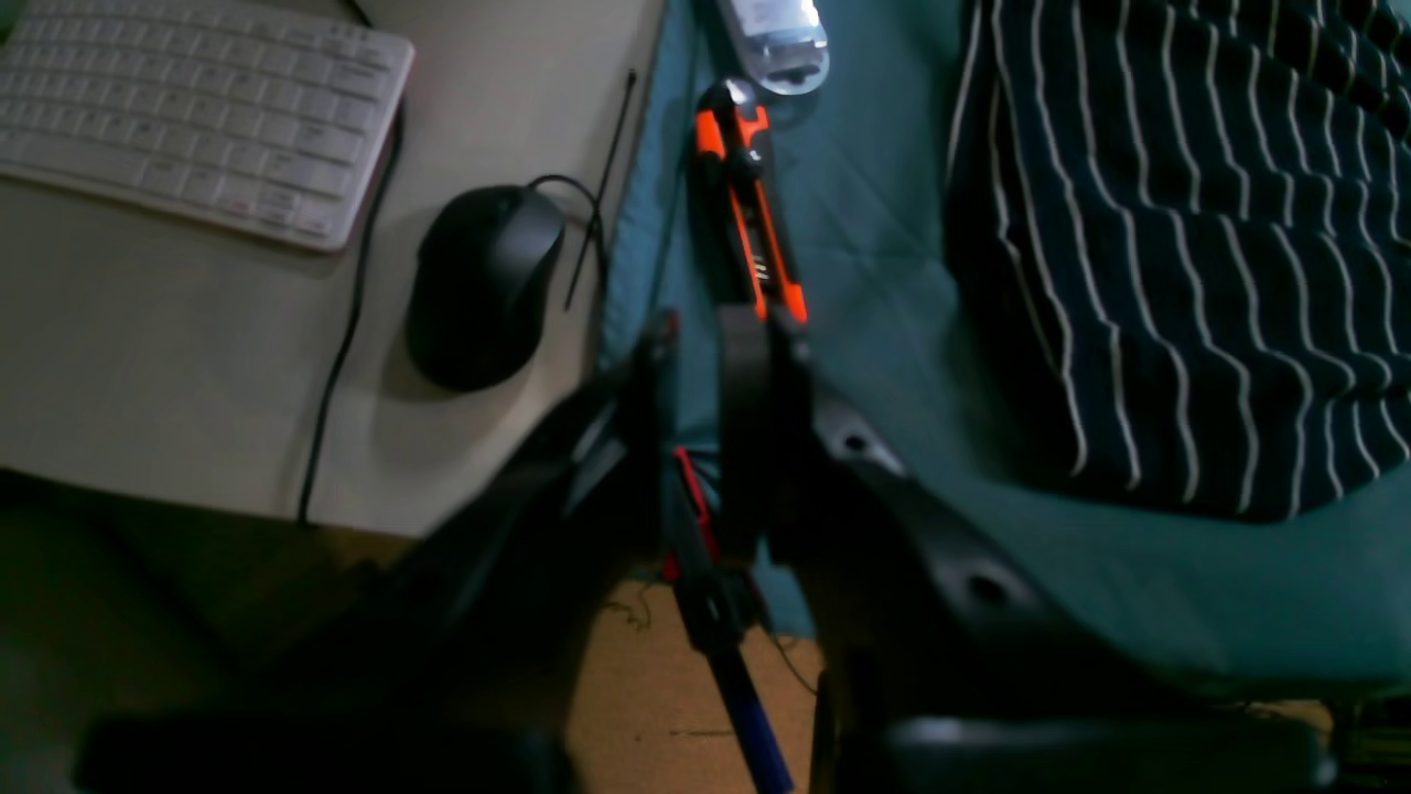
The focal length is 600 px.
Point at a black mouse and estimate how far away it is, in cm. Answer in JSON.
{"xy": [487, 283], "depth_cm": 27.3}
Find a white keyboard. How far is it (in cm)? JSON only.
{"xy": [201, 111], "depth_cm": 30.9}
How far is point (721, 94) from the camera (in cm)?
32.1
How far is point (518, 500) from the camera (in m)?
0.073
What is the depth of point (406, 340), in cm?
28.4
